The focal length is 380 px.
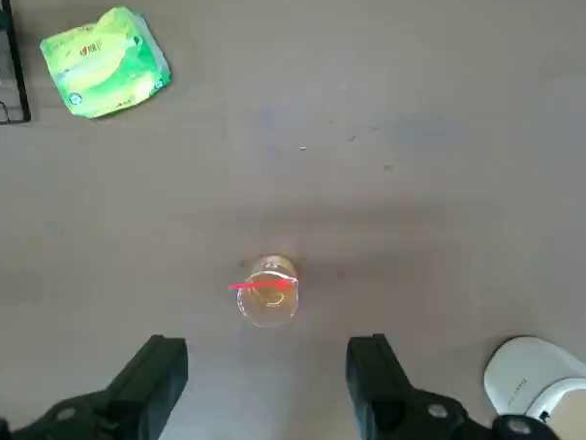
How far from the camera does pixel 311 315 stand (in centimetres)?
58.1

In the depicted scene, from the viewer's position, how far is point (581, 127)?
0.51 meters

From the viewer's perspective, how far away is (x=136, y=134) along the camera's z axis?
1.779 feet

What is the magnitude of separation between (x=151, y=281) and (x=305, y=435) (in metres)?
0.36

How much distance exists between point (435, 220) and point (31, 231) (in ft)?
2.02

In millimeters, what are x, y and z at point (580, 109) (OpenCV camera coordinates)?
(389, -150, 503)

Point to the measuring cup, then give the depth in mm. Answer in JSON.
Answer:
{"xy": [268, 294], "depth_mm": 526}

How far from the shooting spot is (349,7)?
1.624 feet

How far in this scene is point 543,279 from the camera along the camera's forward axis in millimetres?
550

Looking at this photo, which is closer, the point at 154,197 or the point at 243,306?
the point at 243,306

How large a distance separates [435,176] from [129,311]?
51.4 centimetres

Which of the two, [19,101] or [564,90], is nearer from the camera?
[564,90]

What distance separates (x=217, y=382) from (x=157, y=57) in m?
0.50

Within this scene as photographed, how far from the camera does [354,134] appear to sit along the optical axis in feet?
1.73

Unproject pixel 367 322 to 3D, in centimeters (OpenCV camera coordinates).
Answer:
(11.6, 15.9, 57.8)

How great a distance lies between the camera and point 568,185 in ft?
1.72

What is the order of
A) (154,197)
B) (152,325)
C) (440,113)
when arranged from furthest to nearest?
(152,325) > (154,197) > (440,113)

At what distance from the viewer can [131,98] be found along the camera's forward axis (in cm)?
50.8
